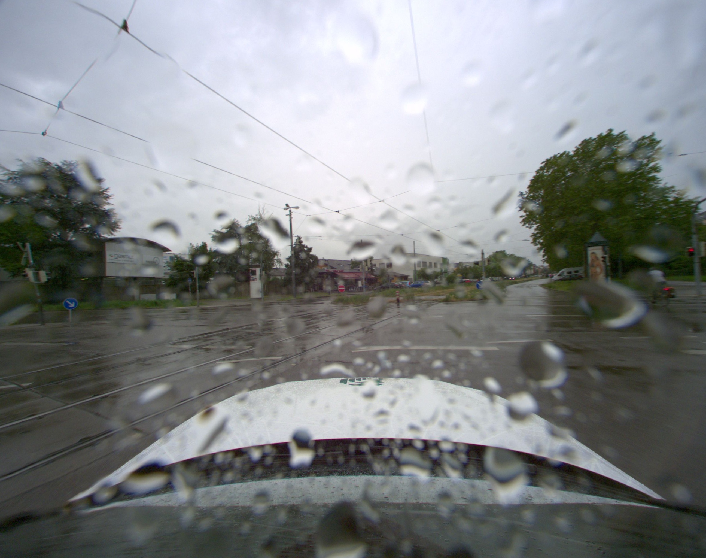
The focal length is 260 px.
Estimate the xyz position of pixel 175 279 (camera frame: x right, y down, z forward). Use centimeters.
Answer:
(-2339, 28, 3390)

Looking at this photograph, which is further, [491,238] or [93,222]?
[93,222]

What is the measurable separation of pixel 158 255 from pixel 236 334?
152ft

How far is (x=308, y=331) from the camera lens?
8.58 meters

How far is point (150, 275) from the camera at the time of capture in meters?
42.3

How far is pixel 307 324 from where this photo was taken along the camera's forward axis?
391 inches

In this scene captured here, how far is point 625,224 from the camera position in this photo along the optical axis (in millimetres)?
23952

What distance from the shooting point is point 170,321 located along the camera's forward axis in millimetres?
12296

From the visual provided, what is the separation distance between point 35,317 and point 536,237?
44527 millimetres

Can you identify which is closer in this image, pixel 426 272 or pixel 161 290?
pixel 161 290

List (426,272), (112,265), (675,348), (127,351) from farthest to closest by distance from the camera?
(426,272), (112,265), (127,351), (675,348)

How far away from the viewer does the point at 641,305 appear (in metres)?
10.9

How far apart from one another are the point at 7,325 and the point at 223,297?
24.6 m

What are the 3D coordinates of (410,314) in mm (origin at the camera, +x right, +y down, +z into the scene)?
(2262, 1572, 11300)

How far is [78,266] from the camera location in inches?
1244

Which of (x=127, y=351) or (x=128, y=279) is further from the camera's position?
(x=128, y=279)

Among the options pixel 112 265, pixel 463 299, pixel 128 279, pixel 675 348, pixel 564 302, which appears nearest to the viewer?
pixel 675 348

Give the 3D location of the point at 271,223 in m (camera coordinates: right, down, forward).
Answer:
(-12.77, -7.87, 39.02)

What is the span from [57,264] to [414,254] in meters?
68.4

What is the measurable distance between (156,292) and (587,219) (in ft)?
173

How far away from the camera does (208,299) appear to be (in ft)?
127

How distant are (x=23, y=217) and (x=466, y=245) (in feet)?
135

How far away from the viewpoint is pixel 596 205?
2639 centimetres
